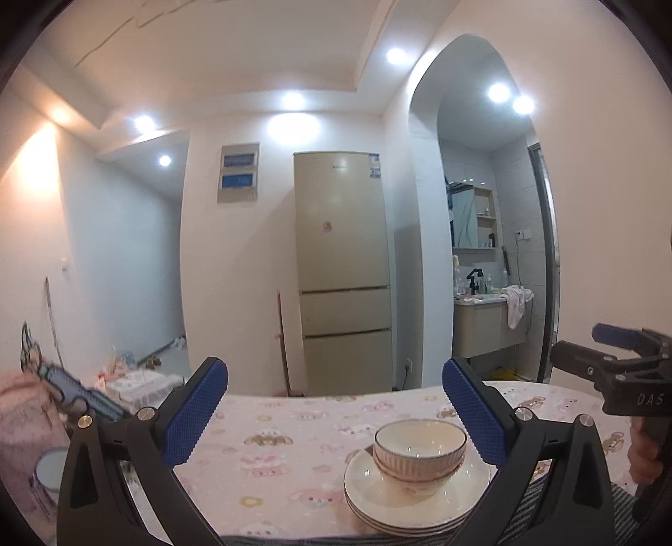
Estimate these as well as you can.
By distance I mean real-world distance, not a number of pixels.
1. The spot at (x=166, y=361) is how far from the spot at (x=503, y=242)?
distance from the spot at (x=503, y=242) to the spot at (x=166, y=361) is roughly 422.4 cm
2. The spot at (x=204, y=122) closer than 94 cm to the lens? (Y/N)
N
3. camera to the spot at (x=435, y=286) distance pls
Seen from the camera, the spot at (x=435, y=286) lies at a depth of 158.0 cm.
